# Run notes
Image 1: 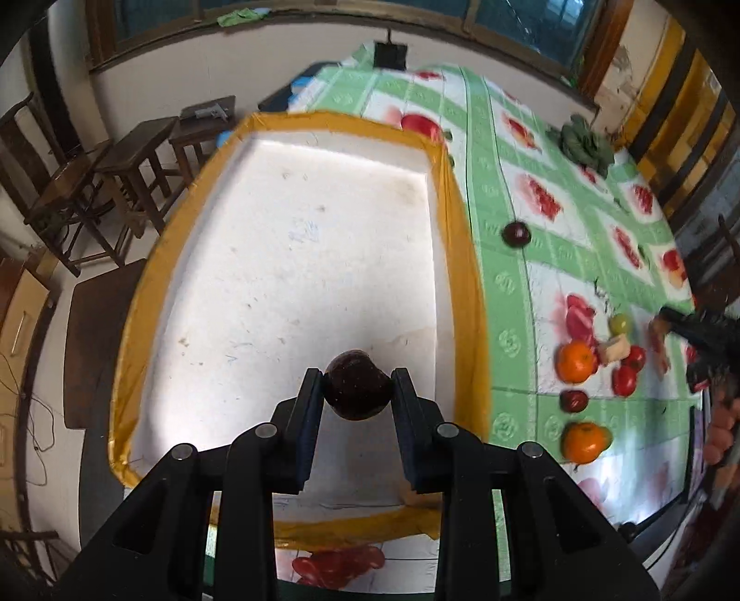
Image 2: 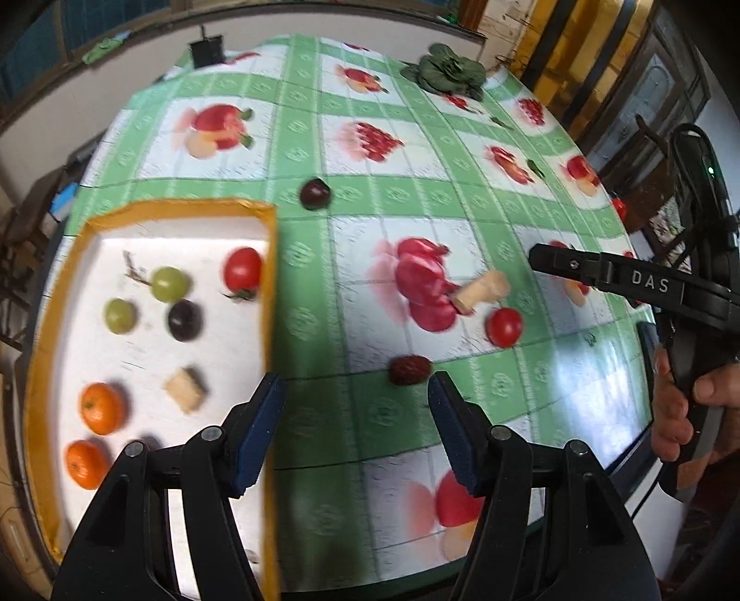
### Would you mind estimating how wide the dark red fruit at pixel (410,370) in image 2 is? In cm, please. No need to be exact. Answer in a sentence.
I'd estimate 2 cm.

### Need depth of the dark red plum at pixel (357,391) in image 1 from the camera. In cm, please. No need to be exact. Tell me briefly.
11 cm or so.

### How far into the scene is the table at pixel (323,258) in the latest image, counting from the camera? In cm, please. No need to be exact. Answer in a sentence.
It's about 22 cm away.

